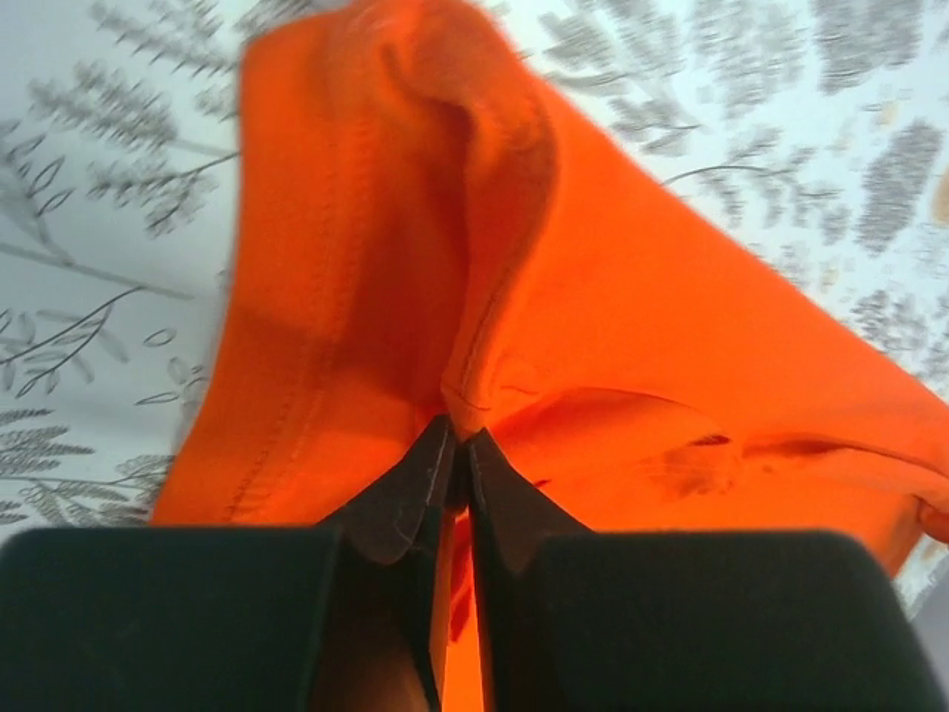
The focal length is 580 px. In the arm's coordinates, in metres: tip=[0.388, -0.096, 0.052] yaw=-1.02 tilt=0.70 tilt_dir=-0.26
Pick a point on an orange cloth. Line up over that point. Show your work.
Orange cloth: at (455, 248)
Going straight down, the gripper lands at: (411, 391)
Gap right in the picture ≈ 0.014 m
Gap up in the picture ≈ 0.040 m
Picture right, in the arm's axes = (cos(yaw), sin(yaw)) = (cos(-1.02), sin(-1.02)) = (0.523, -0.852)
Picture up, in the arm's axes = (-sin(yaw), cos(yaw)) = (0.852, 0.523)
Move = gap right * picture right + gap up * picture up = 0.014 * (0.523, -0.852) + 0.040 * (0.852, 0.523) = (0.041, 0.009) m
New position = tip + move = (0.388, -0.096) + (0.041, 0.009) = (0.429, -0.087) m
Distance to move = sqrt(0.041^2 + 0.009^2) = 0.042 m
Already lined up (within 0.02 m)? 0.042 >= 0.02, so no
